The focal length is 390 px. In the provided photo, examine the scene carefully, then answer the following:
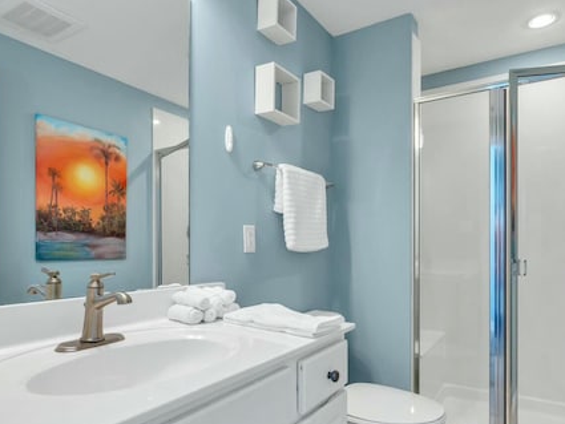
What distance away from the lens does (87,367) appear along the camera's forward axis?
91 cm

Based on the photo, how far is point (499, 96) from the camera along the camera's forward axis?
193cm

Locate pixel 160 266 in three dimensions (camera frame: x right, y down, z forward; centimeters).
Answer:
(-40, 19, 132)

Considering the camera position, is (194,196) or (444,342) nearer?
(194,196)

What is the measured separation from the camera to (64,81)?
3.76 feet

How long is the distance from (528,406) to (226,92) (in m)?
2.28

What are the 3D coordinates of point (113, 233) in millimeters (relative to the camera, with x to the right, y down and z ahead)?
(-495, 71, 1220)

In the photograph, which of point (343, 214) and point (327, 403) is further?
point (343, 214)

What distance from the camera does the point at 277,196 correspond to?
179 centimetres

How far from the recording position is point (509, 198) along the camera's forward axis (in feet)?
5.59

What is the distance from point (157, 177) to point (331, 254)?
3.86 feet

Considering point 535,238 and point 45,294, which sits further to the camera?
point 535,238

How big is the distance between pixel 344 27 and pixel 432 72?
2.87 ft

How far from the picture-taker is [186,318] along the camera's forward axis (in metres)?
1.22

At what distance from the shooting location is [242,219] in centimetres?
165

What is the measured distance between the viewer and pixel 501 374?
184cm

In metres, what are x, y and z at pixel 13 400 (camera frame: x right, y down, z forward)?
(-0.42, 0.30, 0.63)

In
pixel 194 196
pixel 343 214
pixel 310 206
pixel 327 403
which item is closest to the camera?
pixel 327 403

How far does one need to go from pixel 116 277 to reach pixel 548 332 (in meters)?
2.26

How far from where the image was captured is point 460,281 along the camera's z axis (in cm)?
206

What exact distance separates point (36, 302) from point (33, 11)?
2.41 ft

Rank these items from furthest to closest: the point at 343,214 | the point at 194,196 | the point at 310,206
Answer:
the point at 343,214, the point at 310,206, the point at 194,196

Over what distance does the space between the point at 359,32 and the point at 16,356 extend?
85.5 inches
